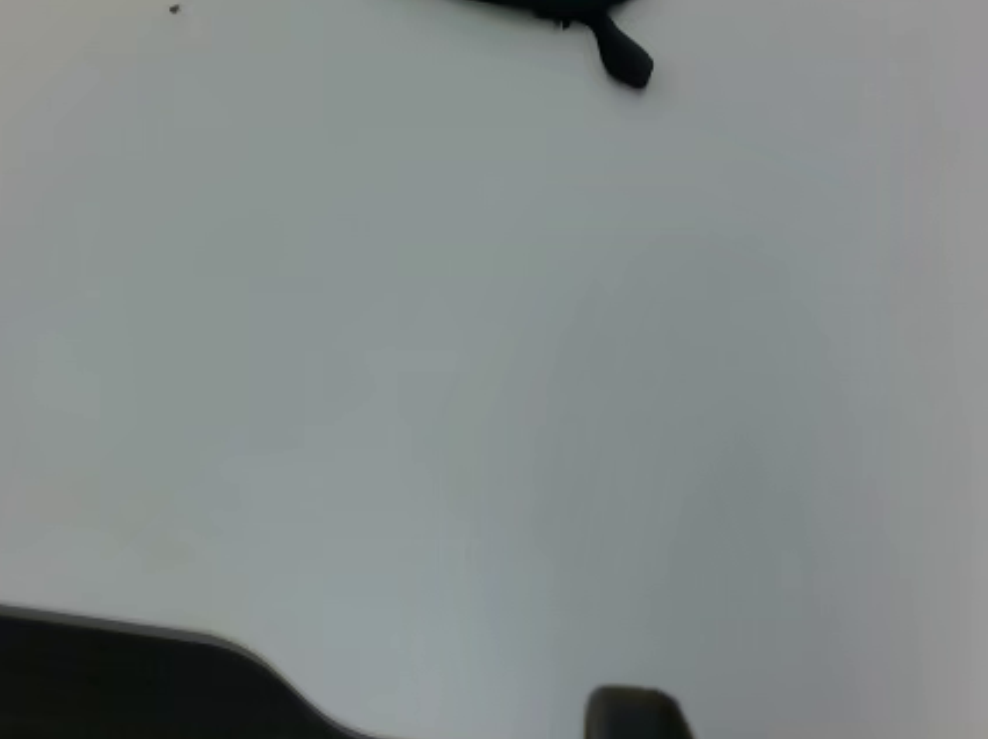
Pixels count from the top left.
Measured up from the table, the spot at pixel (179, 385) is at 0.0 cm.
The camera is 45.5 cm above the table.
